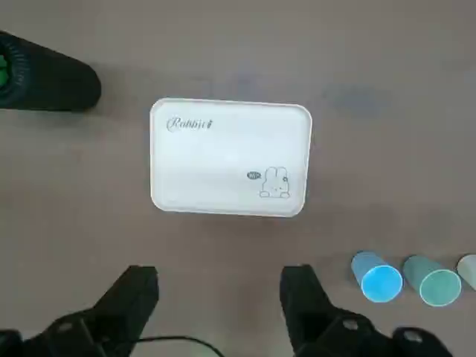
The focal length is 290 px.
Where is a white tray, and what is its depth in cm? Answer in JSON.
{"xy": [231, 158], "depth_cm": 56.6}
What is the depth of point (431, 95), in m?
0.540
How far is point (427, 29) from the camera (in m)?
0.517
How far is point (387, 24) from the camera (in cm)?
51.5
